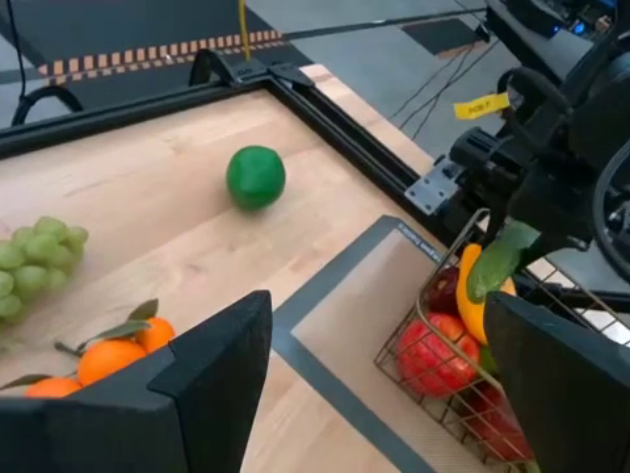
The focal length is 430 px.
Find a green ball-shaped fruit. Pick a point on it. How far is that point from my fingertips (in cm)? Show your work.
Where the fingertips would meet: at (377, 315), depth ≈ 11.0 cm
Green ball-shaped fruit: at (253, 170), depth ≈ 46.4 cm
Ahead = object depth − fingertip depth = 46.4 − 11.0 = 35.4 cm
Right of the fingertips ≈ -10.2 cm
Down from the fingertips ≈ -9.6 cm
Total distance = √(ahead² + right² + down²) = √(35.4² + (-10.2)² + (-9.6)²) = 38.1 cm
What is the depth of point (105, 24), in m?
1.958
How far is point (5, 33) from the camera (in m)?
1.687
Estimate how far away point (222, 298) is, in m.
0.415
